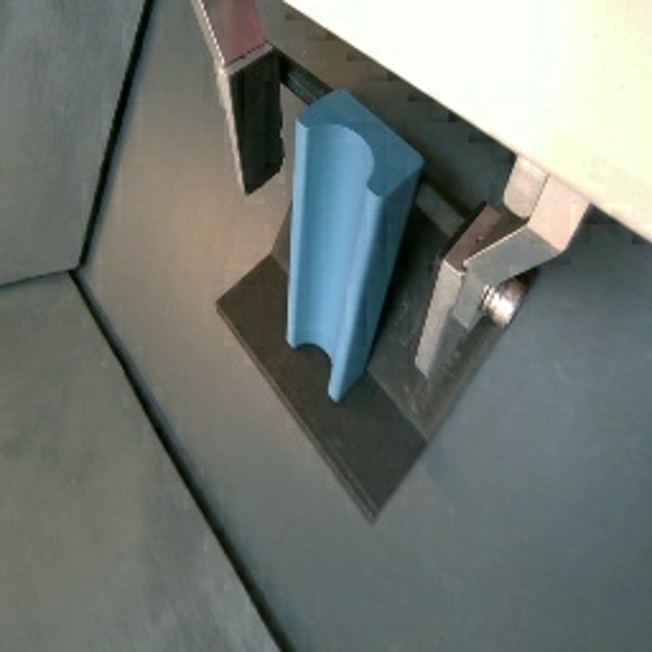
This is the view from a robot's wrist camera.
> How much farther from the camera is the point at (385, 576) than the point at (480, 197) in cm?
Around 4.0 cm.
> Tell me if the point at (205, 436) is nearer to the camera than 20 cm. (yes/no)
No.
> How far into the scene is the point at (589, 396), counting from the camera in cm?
Around 16.3 cm.
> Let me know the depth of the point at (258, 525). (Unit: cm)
Around 26.7 cm.
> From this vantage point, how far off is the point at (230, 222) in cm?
Around 25.9 cm.
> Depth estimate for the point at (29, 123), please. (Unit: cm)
Around 30.2 cm.
